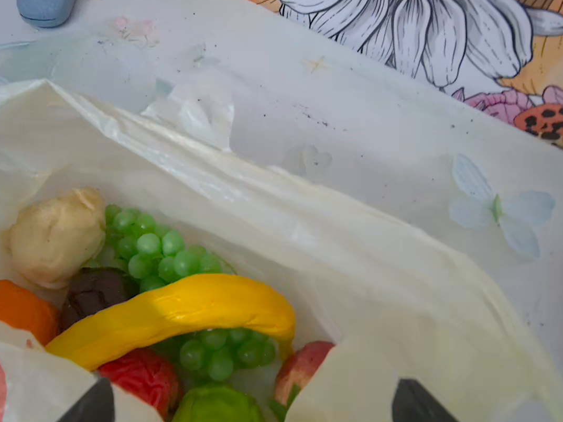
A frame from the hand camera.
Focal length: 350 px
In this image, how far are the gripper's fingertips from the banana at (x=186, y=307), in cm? About 13.2 centimetres.
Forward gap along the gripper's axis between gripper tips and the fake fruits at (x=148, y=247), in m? About 0.167 metres.
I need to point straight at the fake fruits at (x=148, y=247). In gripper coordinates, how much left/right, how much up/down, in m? Left 0.079 metres / down 0.066 metres.
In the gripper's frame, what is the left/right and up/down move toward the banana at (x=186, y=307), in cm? Left 4.0 centimetres / down 6.7 centimetres.
